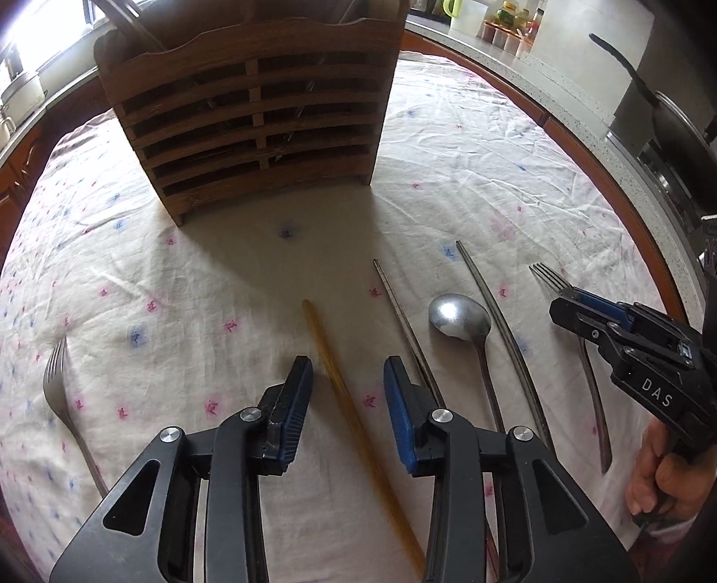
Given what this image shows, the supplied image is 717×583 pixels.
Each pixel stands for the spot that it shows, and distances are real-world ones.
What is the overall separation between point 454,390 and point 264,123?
6.67 inches

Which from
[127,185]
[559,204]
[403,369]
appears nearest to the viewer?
[403,369]

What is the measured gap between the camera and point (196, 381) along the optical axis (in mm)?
117

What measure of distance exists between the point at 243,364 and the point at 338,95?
0.476 feet

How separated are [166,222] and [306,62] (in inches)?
5.31

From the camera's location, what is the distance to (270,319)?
0.135 meters

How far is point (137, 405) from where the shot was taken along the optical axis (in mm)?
106

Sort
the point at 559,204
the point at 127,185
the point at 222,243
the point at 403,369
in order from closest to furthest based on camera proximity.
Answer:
1. the point at 403,369
2. the point at 222,243
3. the point at 127,185
4. the point at 559,204

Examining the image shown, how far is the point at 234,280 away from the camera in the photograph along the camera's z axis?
14.3 cm

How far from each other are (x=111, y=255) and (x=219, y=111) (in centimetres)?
12.6

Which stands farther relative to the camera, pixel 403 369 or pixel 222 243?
pixel 222 243

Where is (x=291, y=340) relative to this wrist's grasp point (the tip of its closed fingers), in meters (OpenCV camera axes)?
(-0.026, -0.013, 0.001)

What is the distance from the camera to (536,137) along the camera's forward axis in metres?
0.271

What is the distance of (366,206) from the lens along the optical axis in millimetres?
174

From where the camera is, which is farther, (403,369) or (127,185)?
(127,185)

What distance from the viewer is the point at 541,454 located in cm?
5.3

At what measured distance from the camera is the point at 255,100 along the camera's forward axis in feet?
0.349

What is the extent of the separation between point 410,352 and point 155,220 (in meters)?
0.186

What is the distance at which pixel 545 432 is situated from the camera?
115 millimetres

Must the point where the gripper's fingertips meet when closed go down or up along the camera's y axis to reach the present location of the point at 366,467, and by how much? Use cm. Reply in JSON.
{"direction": "down", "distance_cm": 4.3}

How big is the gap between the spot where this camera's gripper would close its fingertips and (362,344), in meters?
0.014

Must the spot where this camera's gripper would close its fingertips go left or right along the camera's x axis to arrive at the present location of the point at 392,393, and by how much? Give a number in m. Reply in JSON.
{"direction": "right", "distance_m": 0.018}

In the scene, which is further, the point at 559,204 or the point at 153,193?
the point at 559,204

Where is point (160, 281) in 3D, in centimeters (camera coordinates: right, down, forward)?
(-10.9, -0.7, 13.7)

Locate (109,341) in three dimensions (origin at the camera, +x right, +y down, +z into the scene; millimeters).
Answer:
(-139, 28, 118)

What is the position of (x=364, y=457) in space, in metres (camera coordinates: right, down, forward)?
(0.009, 0.073, 0.109)

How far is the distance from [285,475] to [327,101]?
184 mm
